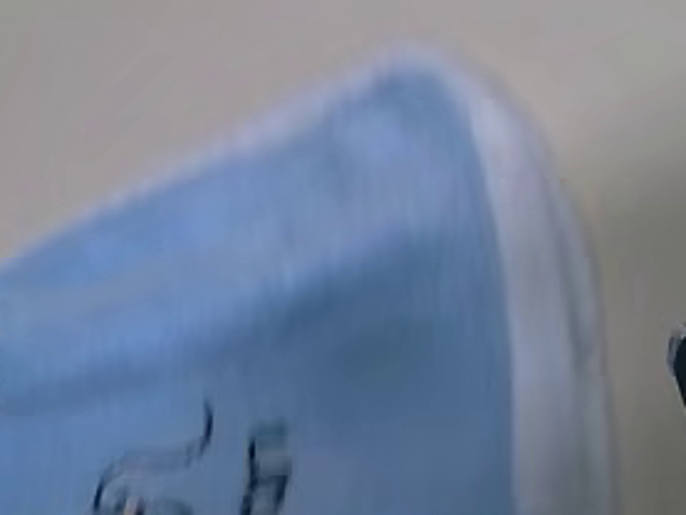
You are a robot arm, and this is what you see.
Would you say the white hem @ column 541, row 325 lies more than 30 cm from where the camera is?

no

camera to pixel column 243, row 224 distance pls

approx. 20.3 cm

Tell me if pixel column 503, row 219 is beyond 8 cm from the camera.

yes

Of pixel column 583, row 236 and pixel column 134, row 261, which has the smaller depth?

pixel column 583, row 236

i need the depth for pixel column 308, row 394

approx. 17.0 cm

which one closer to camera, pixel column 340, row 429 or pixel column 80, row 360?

pixel column 340, row 429

